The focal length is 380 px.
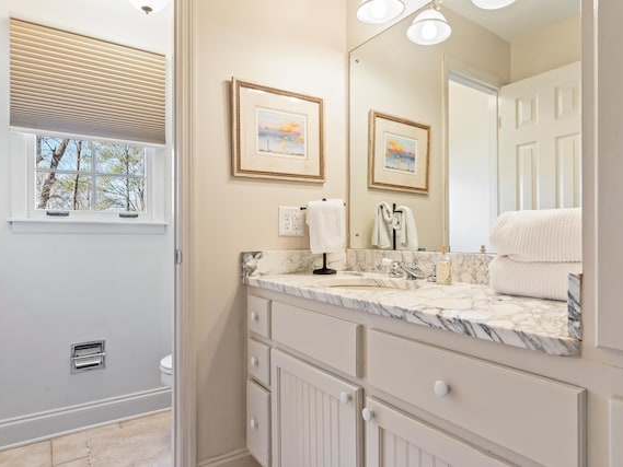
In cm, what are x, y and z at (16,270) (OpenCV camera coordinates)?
(-152, 19, 199)

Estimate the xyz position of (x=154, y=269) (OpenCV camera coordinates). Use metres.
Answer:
(-0.96, 0.22, 2.35)

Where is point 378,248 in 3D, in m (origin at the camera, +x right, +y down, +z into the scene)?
(0.31, 0.07, 1.76)

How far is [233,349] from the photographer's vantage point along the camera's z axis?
1600 mm

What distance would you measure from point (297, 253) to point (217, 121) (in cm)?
66

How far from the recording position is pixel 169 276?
7.83ft

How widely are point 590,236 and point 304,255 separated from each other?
129 centimetres

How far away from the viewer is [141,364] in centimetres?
230

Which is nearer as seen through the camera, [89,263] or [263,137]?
[263,137]

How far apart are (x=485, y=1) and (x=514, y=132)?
49 cm

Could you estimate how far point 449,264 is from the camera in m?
1.35

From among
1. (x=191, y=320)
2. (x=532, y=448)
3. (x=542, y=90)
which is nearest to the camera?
(x=532, y=448)

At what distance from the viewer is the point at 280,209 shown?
1714 millimetres

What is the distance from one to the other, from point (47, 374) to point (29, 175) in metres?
1.08

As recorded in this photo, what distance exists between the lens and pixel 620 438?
532 millimetres

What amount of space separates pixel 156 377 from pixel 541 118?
238 centimetres

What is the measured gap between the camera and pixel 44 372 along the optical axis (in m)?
2.05

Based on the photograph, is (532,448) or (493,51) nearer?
(532,448)

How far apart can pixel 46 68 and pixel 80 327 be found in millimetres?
1391

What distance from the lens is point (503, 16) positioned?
4.22ft

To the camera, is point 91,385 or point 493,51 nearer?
point 493,51

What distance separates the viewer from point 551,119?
1142 millimetres

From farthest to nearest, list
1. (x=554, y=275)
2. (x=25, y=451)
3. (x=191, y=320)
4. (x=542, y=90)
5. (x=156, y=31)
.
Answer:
(x=156, y=31), (x=25, y=451), (x=191, y=320), (x=542, y=90), (x=554, y=275)
